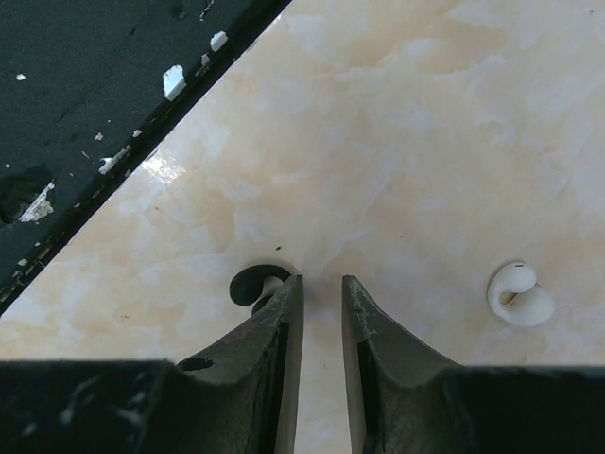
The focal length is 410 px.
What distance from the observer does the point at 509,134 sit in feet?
0.457

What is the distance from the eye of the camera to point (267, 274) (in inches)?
6.09

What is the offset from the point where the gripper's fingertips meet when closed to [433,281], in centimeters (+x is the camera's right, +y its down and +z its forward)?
(4.6, 0.0, 1.3)

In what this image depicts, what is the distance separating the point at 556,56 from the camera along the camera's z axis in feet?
0.424

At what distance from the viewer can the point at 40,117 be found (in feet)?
0.423

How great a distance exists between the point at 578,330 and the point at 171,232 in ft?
0.594

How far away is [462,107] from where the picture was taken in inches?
5.31

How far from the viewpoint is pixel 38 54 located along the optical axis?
12.2 cm

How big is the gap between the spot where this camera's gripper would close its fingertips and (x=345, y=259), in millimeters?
15

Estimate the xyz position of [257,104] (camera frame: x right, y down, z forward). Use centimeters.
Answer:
(-1.4, -3.9, 13.2)

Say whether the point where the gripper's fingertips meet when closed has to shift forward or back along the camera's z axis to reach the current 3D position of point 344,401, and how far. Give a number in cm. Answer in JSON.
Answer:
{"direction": "forward", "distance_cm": 3.7}

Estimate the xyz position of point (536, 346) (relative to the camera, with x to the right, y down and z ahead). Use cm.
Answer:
(10.8, 5.5, 18.0)

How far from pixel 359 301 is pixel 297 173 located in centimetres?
5.1

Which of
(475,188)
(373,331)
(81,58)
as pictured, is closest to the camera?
(373,331)

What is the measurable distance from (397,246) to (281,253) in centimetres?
4.4

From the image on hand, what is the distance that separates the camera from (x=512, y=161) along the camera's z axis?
0.470 feet

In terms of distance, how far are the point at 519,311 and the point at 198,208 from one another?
0.431 feet

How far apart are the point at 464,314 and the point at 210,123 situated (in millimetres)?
127

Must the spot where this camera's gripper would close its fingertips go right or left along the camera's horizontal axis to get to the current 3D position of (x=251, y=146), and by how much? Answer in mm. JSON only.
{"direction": "left", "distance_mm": 24}

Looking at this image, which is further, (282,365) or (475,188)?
(475,188)

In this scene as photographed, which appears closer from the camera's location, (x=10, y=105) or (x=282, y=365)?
(x=282, y=365)

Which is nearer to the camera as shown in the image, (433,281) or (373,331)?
(373,331)

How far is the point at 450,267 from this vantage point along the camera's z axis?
0.524 feet

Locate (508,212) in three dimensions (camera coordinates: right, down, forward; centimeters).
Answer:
(7.9, -0.6, 15.1)

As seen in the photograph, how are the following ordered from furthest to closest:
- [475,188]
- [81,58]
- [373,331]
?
[475,188], [81,58], [373,331]

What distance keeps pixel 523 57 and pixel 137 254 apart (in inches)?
5.85

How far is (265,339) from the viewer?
8.9cm
